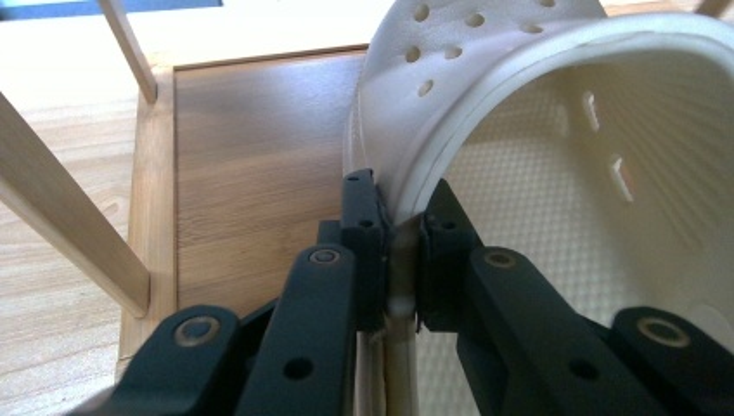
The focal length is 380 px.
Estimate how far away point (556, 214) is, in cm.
17.9
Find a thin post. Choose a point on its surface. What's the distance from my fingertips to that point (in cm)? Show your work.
Where the fingertips would meet: pixel (383, 191), depth ≈ 10.8 cm
Thin post: pixel (42, 193), depth ≈ 10.0 cm
Forward = object depth − fingertip depth = 10.0 − 10.8 = -0.8 cm
Right of the fingertips ≈ -9.2 cm
Down from the fingertips ≈ 0.1 cm
Straight-line distance = √(forward² + right² + down²) = √((-0.8)² + (-9.2)² + 0.1²) = 9.2 cm
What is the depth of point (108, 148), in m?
0.210
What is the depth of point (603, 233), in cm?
17.1
